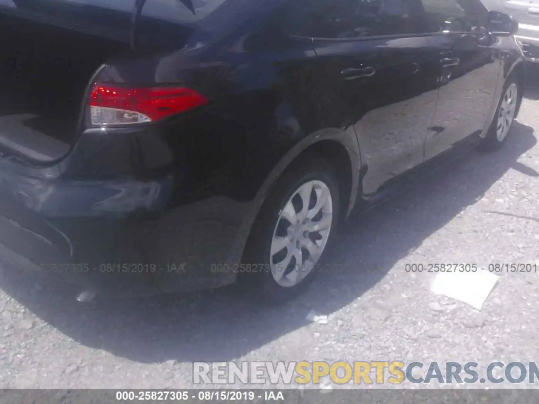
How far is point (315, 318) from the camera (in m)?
3.09
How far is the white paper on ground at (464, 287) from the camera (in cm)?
342.6
